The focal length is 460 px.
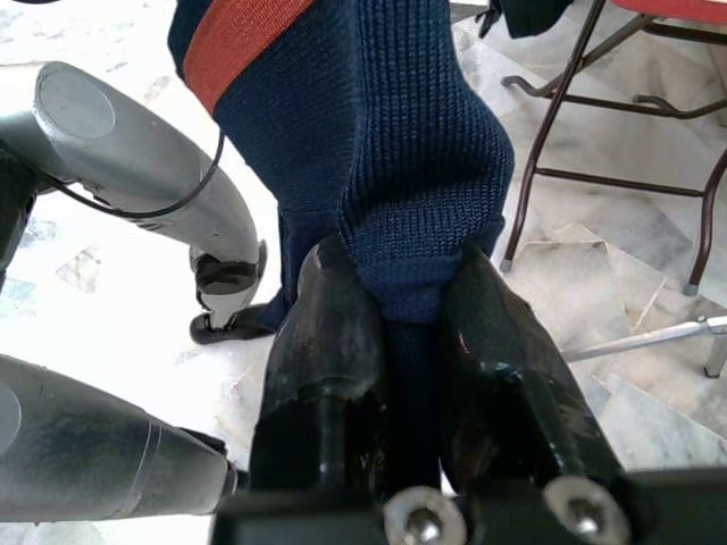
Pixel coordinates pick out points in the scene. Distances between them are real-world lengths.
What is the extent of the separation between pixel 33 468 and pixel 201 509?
0.718 feet

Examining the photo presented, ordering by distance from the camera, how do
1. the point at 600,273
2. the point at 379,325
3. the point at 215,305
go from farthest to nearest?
the point at 600,273 → the point at 215,305 → the point at 379,325

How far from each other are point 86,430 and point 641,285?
1138mm

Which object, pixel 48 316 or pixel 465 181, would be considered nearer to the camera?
pixel 465 181

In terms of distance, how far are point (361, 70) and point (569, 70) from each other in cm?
99.8

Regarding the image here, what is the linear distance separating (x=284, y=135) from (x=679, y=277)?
49.47 inches

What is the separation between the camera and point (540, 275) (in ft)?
3.472

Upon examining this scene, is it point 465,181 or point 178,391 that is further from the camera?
point 178,391

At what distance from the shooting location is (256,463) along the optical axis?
0.231 feet

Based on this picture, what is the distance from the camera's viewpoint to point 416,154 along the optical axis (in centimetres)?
6.7

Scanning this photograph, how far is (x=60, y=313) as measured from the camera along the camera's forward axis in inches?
36.01

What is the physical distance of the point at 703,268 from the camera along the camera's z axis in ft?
3.440

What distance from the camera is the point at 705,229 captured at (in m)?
1.038

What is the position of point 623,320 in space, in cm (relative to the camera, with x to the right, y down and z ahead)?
(58.4, 12.6, 103.2)

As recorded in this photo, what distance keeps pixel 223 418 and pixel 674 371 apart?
0.961 meters

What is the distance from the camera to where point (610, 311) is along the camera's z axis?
1.039 m

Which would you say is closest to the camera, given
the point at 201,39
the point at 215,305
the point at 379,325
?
the point at 379,325

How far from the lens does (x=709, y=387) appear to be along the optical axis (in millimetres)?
995

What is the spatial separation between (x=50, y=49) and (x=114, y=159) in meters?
1.099

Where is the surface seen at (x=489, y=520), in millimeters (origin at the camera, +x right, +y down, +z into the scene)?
(15, 31, 55)

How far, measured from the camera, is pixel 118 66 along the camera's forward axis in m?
1.149

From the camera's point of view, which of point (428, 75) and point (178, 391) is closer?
point (428, 75)

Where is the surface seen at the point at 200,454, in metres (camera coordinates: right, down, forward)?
(-0.159, 0.182, 0.437)
